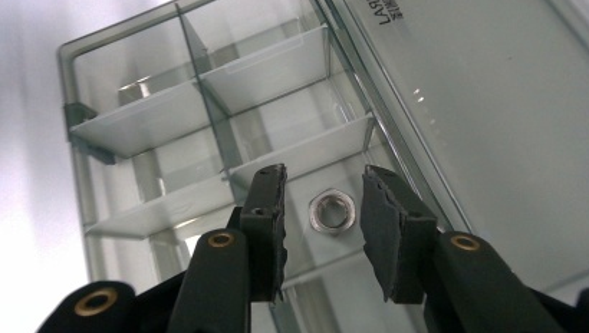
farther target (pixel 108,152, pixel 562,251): Pixel 108,152
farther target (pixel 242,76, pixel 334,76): Pixel 334,76
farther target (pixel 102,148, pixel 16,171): Pixel 16,171
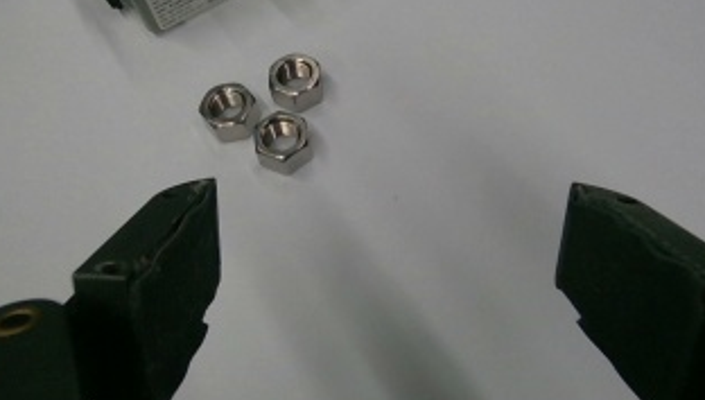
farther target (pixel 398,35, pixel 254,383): Pixel 398,35
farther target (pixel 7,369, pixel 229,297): Pixel 229,297
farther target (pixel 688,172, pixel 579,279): Pixel 688,172
